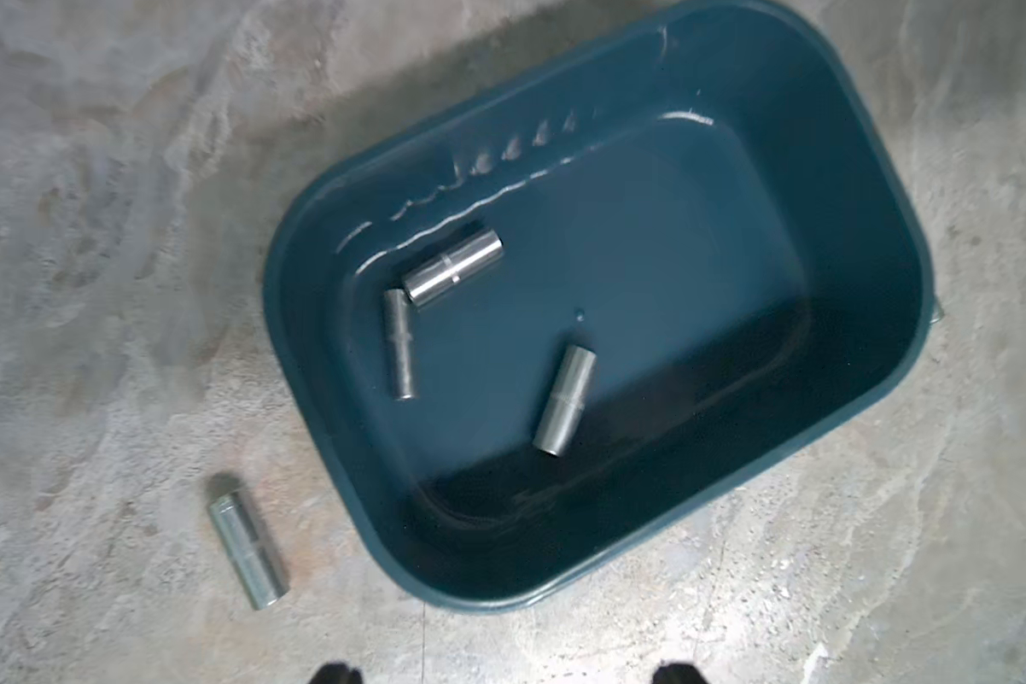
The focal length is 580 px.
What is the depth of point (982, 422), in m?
0.299
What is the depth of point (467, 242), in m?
0.264
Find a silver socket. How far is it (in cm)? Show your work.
Position in the image: (563, 409)
Endpoints: (548, 452), (584, 348)
Size in the image = sqrt((584 - 548)**2 + (452 - 348)**2) = 110 px
Physical size ~ 4.8 cm
Distance from the camera = focal length * physical size / size in the image = 580 * 4.8 / 110 = 25.3 cm
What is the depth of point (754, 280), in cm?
28.9
